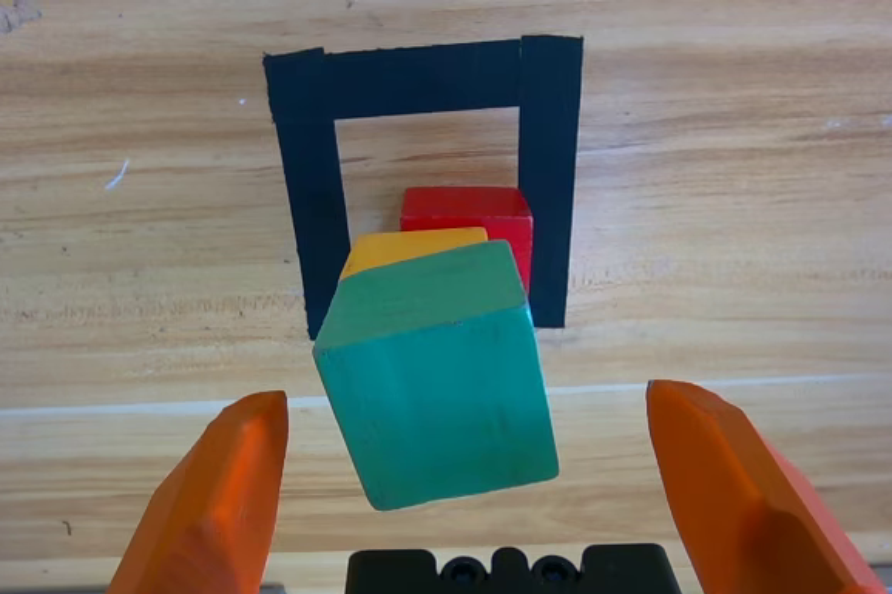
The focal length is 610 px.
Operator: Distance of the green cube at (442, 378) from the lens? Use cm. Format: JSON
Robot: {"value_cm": 11.4}
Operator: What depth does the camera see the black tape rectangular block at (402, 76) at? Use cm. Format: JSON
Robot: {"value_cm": 19.6}
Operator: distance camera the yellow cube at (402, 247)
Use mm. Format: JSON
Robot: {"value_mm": 155}
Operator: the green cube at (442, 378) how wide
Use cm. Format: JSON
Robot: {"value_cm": 4.0}
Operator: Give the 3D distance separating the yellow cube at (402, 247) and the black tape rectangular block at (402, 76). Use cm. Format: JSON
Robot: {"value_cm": 7.7}
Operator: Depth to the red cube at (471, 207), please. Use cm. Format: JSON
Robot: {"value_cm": 18.8}
